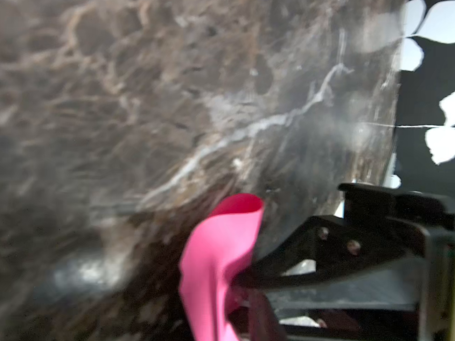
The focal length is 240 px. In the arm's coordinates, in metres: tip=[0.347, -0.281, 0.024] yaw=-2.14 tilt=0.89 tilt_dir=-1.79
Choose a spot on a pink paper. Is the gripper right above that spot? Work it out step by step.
Pink paper: pixel (219, 244)
Going straight down, the gripper lands at: (229, 304)
Error right in the picture ≈ -0.005 m
Error up in the picture ≈ 0.026 m
Picture right, in the arm's axes = (cos(yaw), sin(yaw)) = (cos(-2.14), sin(-2.14)) = (-0.539, -0.842)
Picture up, in the arm's axes = (-sin(yaw), cos(yaw)) = (0.842, -0.539)
Move = error right × picture right + error up × picture up = -0.005 × (-0.539, -0.842) + 0.026 × (0.842, -0.539) = (0.025, -0.010) m
New position = tip + move = (0.347, -0.281) + (0.025, -0.010) = (0.372, -0.291) m
Length of the move = √(0.025² + (-0.010)²) = 0.027 m
Lined up (within 0.02 m)? 0.027 ≥ 0.02, so no
